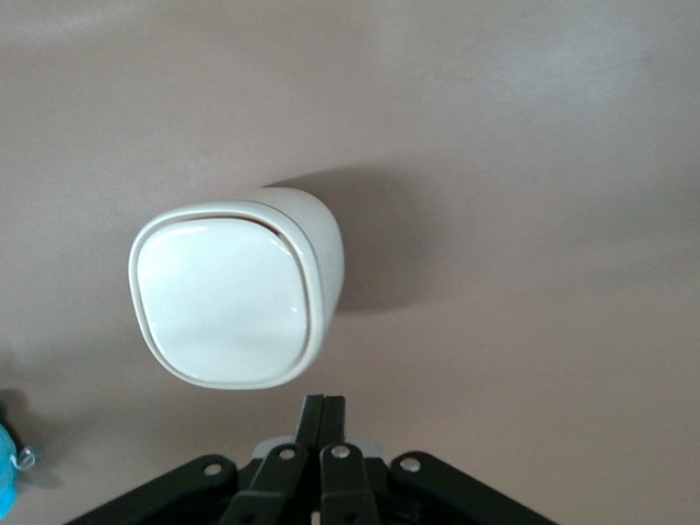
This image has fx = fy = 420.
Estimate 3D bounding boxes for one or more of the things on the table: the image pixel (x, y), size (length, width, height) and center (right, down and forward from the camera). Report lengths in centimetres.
white plastic container: [244, 293], [12.9, 12.6, 14.0], [-7.2, 0.8, 34.1] cm

